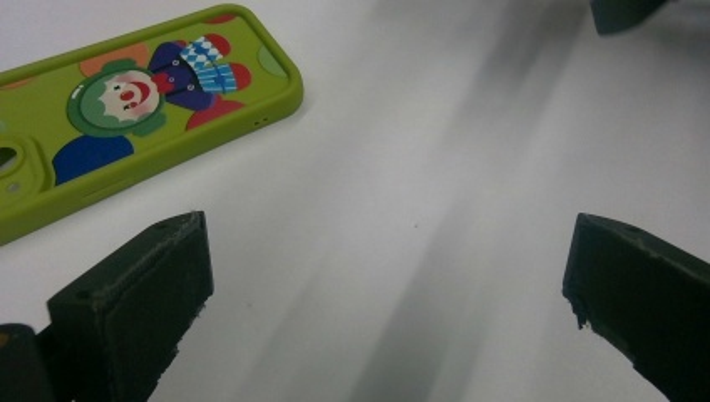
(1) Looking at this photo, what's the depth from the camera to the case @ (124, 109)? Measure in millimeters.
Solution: 157 mm
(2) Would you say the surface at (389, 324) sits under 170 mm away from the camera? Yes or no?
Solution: yes
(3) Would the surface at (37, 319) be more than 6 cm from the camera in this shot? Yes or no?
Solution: yes
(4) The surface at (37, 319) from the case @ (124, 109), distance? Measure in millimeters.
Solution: 87 mm
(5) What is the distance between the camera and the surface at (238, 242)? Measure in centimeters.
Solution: 14.4 cm
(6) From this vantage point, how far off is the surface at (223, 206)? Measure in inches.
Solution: 5.9 in
